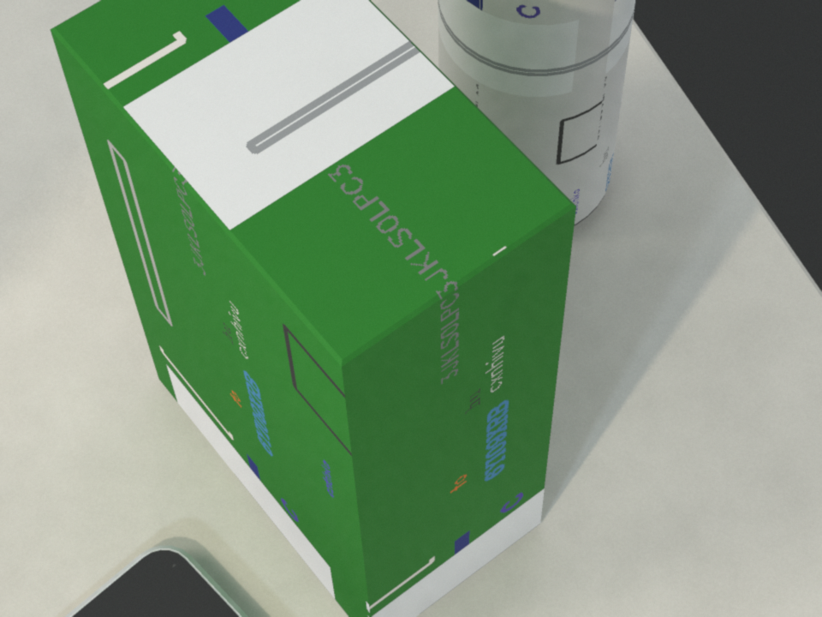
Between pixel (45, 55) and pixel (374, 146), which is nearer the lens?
pixel (374, 146)
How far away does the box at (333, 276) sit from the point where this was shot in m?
around 0.33 m
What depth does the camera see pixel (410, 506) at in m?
around 0.40 m
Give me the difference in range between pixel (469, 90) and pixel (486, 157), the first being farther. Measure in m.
around 0.12 m
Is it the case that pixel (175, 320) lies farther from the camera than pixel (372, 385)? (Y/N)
Y
